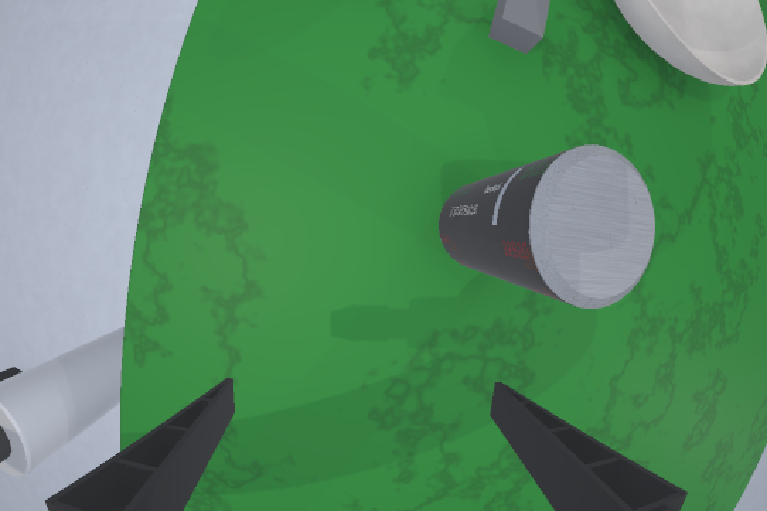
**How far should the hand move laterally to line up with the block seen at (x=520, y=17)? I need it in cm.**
10.4 right

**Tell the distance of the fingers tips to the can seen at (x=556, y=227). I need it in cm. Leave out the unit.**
8.9

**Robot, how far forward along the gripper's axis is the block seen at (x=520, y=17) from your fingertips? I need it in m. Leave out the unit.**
0.079

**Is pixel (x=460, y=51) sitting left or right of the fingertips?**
right

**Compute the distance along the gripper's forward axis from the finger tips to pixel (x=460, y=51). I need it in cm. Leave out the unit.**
10.8

